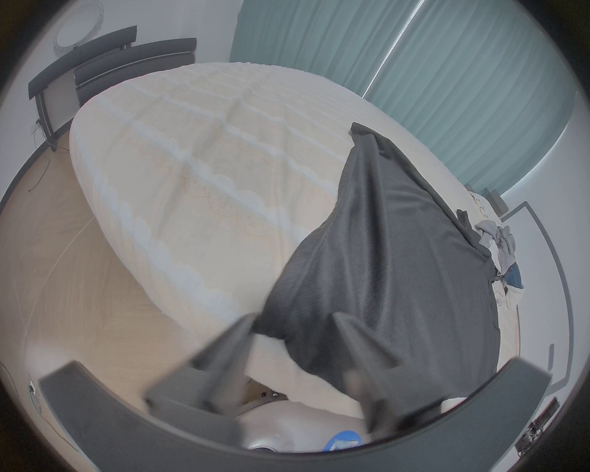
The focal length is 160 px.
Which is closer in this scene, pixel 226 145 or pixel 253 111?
pixel 226 145

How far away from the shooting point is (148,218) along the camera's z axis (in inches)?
3.59

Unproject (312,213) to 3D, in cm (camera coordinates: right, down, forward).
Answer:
(1.6, -2.0, 14.0)

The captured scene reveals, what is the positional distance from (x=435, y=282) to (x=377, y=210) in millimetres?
115

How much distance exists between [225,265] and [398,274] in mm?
146

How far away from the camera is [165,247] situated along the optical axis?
0.292 feet

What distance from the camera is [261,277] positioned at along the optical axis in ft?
0.328

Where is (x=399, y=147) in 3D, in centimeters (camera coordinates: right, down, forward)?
(32.5, -27.6, 39.9)

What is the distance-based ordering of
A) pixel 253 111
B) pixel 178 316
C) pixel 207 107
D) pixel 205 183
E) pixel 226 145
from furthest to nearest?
pixel 253 111
pixel 207 107
pixel 226 145
pixel 205 183
pixel 178 316

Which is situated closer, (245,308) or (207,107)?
(245,308)

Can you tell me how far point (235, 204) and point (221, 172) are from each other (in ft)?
0.127

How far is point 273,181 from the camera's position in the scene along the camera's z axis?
14.3 centimetres

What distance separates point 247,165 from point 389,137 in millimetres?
508

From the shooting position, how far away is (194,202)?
10.8cm

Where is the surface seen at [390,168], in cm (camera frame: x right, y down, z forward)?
(17.8, -12.6, 25.7)

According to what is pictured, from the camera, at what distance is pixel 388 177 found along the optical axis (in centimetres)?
23.1

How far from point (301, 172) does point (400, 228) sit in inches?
5.19

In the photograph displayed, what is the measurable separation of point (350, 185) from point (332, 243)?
8.4 cm

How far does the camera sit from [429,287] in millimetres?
141

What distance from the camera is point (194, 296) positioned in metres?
0.086

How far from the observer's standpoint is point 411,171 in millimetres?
279

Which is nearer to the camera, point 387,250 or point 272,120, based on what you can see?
point 387,250

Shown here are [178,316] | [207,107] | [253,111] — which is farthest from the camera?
[253,111]
